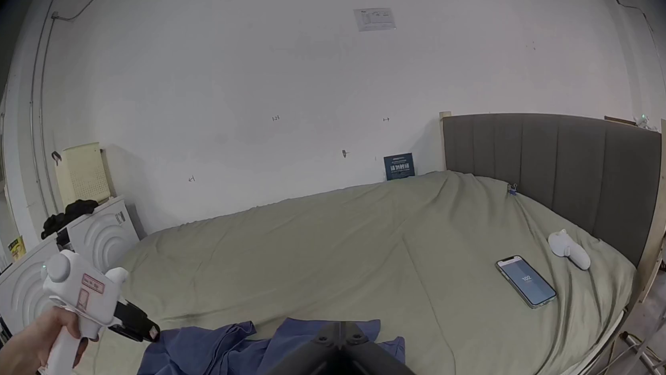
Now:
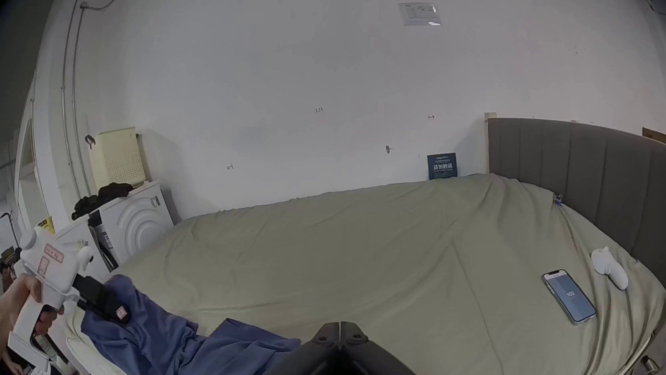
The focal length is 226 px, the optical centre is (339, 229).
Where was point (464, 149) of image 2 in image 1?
[420, 149]
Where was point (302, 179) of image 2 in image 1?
[261, 188]
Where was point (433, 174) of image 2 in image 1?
[391, 175]
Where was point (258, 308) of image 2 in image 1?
[216, 313]
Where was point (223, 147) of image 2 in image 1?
[184, 159]
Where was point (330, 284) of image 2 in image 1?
[282, 286]
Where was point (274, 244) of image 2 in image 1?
[232, 252]
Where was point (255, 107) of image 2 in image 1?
[214, 118]
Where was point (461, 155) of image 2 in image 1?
[417, 155]
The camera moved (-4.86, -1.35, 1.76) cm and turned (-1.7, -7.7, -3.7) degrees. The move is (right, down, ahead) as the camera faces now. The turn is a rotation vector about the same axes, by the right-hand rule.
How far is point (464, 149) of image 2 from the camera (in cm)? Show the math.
Same point in image 1: (420, 149)
Lens distortion: too large to triangulate
Depth ≈ 115.2 cm
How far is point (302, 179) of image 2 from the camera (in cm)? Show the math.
Same point in image 1: (261, 188)
Lens distortion: small
With the camera's turn undone = (261, 188) rotated by (1.7, 7.7, 3.7) degrees = (296, 179)
Disparity in x = 296 − 302 = -6 px, too small to triangulate
Depth ≈ 133.1 cm
